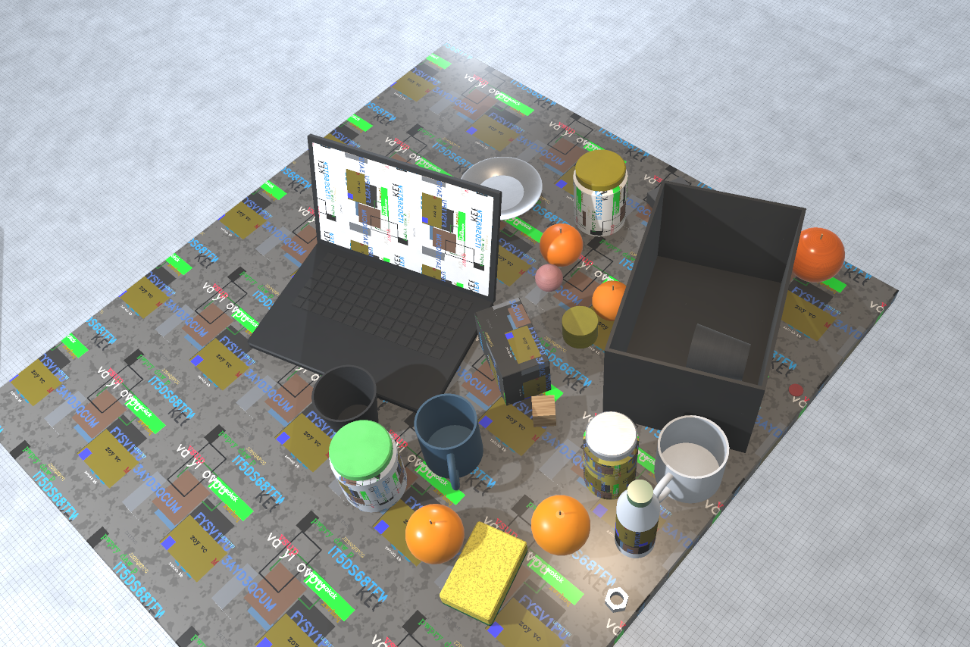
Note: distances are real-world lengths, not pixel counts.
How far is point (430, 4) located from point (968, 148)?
61.63 inches

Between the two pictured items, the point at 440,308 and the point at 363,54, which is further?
the point at 363,54

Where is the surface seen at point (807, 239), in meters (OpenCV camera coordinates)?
(0.472, -0.124, 1.369)

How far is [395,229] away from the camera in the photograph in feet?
4.709

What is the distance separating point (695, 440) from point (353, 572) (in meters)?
0.489

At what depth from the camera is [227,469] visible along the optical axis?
1325mm

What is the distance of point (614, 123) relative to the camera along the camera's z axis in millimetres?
2495

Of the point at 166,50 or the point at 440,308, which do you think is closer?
the point at 440,308

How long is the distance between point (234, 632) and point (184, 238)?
56.37 inches

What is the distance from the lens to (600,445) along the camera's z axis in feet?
3.776

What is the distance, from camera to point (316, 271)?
1496 mm

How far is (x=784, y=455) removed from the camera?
1.919m

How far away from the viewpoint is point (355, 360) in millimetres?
1395

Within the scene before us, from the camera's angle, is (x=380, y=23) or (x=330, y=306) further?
(x=380, y=23)

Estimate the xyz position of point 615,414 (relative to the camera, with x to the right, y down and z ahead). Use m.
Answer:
(0.164, 0.114, 1.173)

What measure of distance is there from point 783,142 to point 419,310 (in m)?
1.376

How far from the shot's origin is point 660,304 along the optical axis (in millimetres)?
1412
